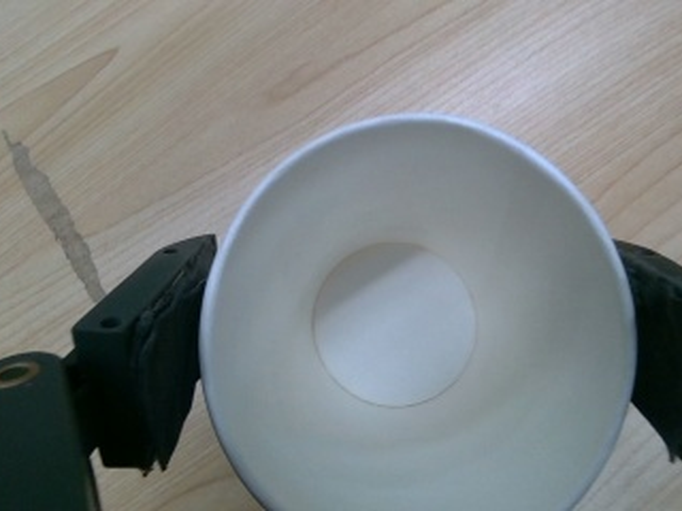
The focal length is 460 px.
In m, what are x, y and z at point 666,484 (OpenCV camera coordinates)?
(0.100, 0.071, 0.139)

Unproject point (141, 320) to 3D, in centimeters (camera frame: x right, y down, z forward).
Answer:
(-2.9, 0.9, 6.8)

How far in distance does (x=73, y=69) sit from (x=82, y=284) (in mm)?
82

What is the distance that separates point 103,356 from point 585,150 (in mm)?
156

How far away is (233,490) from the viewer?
15.0 centimetres

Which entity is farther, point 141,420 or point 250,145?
point 250,145

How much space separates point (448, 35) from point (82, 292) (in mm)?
159

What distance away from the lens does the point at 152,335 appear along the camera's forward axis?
0.226 ft

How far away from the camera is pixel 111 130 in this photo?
17.1cm

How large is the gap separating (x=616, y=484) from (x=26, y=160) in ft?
0.755

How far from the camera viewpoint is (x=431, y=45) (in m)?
0.165

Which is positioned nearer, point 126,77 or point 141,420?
point 141,420

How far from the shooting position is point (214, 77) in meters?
0.170

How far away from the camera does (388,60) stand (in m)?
0.166

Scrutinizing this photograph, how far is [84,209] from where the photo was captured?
0.550 ft

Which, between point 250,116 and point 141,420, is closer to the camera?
point 141,420

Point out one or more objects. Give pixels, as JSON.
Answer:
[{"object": "single white paper cup", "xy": [418, 328]}]

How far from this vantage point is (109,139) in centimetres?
17.1
